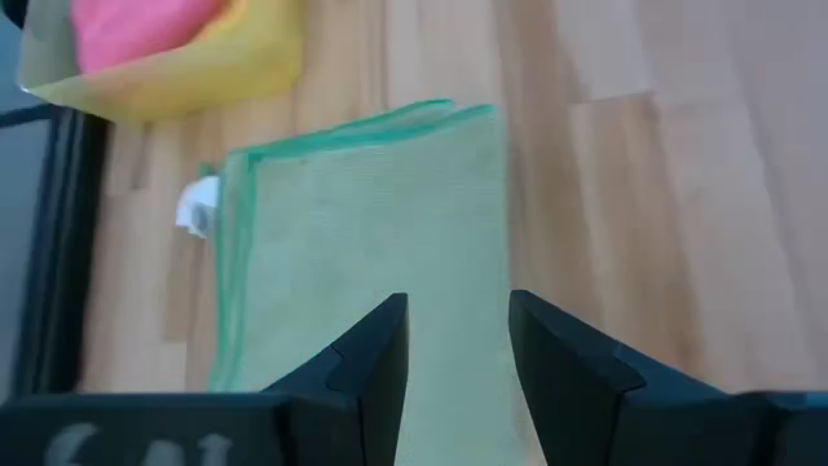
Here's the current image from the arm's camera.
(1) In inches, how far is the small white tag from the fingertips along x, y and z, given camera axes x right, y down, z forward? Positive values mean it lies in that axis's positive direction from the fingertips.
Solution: (-6.5, -2.0, 7.4)
